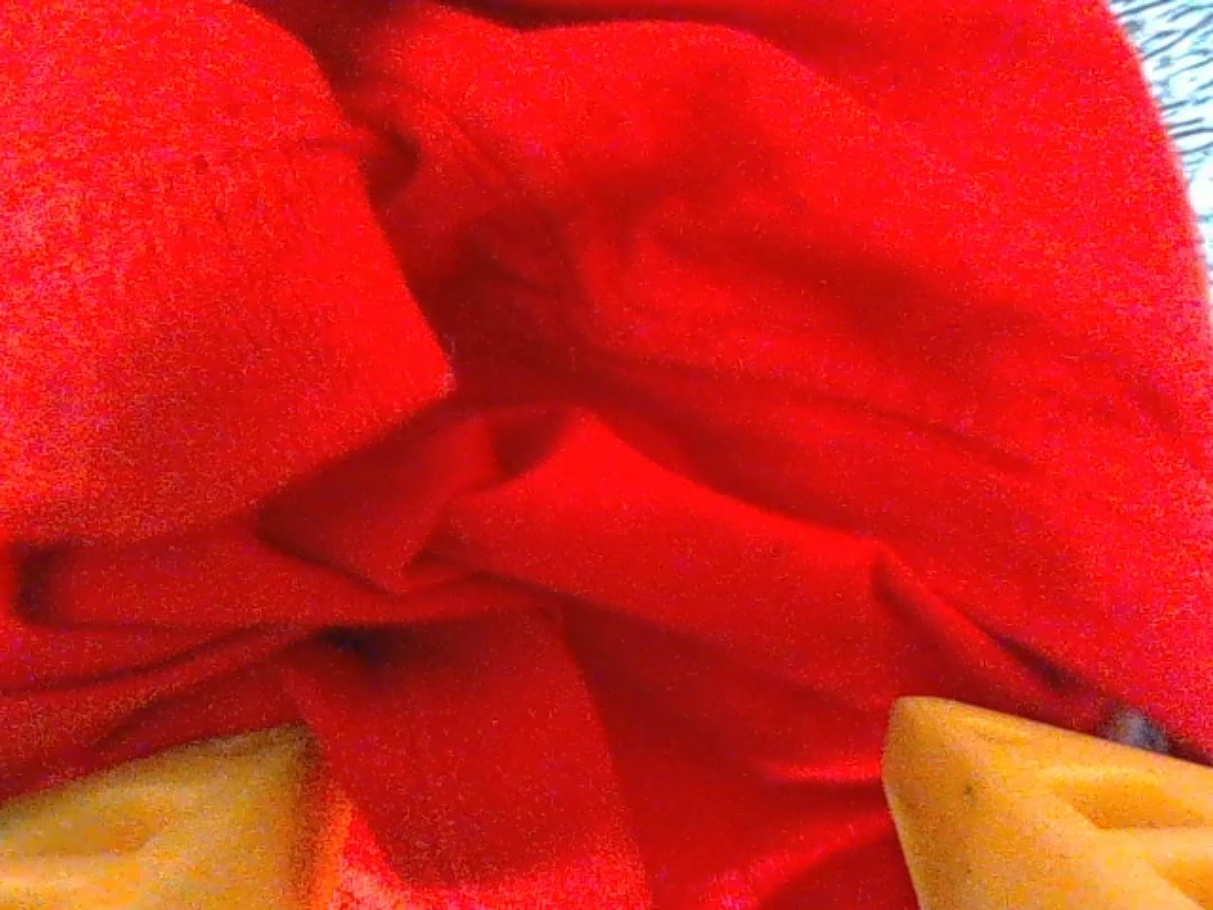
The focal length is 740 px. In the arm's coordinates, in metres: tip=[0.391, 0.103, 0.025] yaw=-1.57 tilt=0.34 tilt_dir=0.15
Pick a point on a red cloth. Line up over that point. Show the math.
Red cloth: at (489, 539)
Spot straight below the gripper: (622, 728)
Offset right in the image ~ -0.012 m
Offset up in the image ~ 0.028 m
Image right, in the arm's axes = (cos(yaw), sin(yaw)) = (cos(-1.57), sin(-1.57)) = (0.001, -1.000)
Image up, in the arm's axes = (-sin(yaw), cos(yaw)) = (1.000, 0.001)
Move = offset right * image right + offset up * image up = -0.012 * (0.001, -1.000) + 0.028 * (1.000, 0.001) = (0.028, 0.012) m
Target = tip + move = (0.391, 0.103) + (0.028, 0.012) = (0.419, 0.115) m
Length of the move = sqrt(0.028**2 + 0.012**2) = 0.030 m
Lined up already (within 0.02 m)? 0.030 >= 0.02, so no
